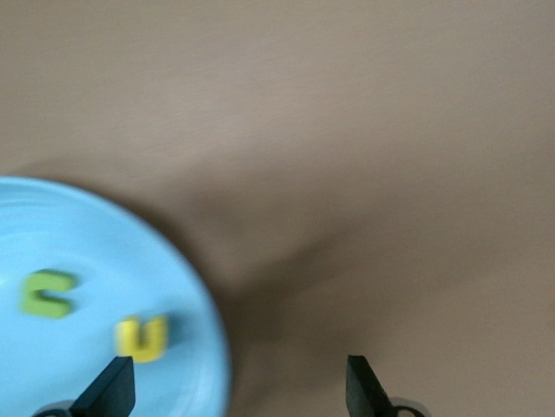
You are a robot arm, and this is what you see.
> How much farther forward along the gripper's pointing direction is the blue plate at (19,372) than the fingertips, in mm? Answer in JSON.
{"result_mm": 28}
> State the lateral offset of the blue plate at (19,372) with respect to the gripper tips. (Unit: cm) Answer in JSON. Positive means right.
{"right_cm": -12.2}
